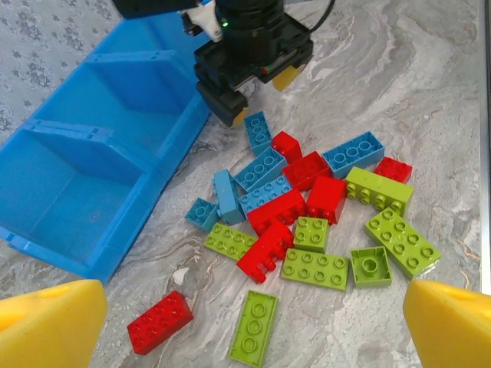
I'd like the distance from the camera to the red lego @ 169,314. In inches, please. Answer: 12.2
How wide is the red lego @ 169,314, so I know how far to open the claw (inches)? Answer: 1.4
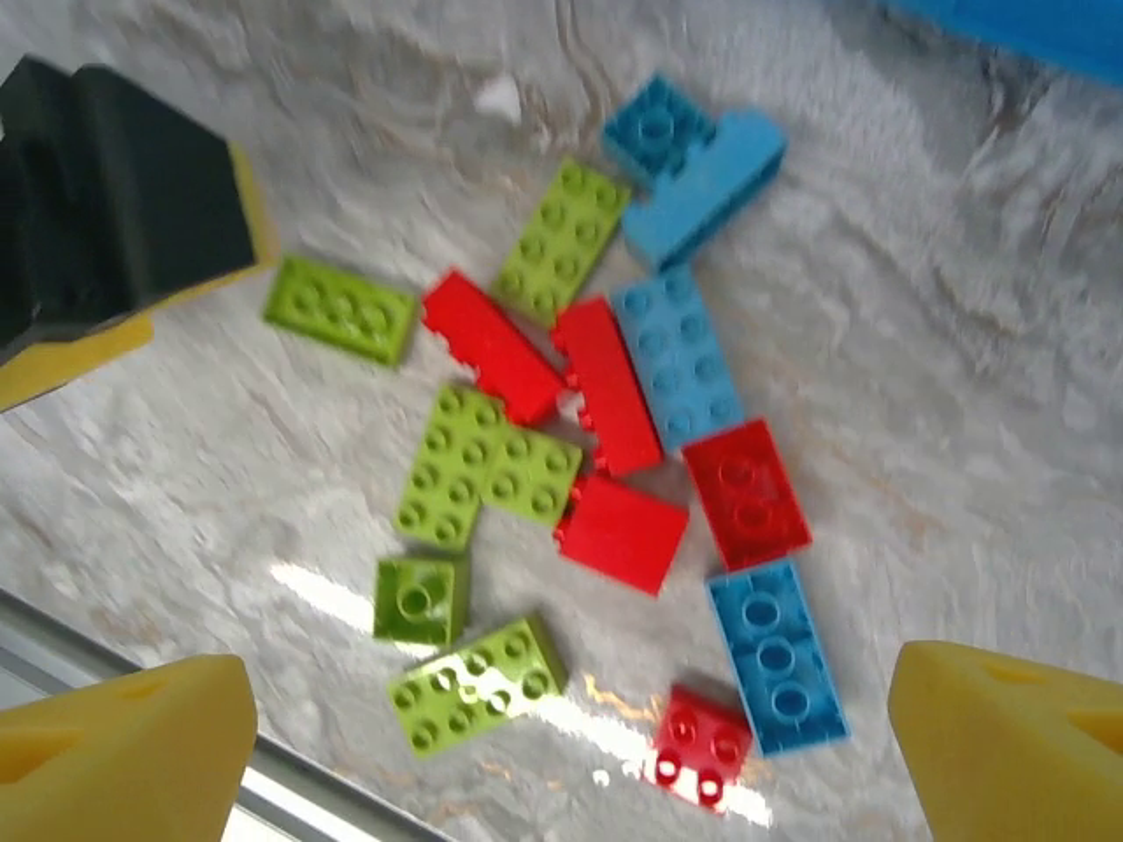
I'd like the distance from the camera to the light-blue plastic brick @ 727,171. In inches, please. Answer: 9.5
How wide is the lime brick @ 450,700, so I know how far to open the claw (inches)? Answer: 1.2
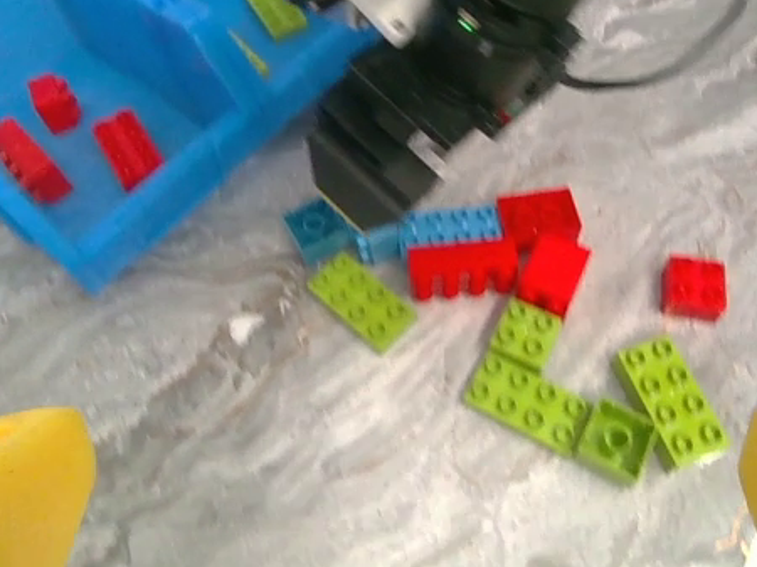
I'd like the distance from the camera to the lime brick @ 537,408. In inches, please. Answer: 13.9
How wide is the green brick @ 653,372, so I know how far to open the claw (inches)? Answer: 1.2
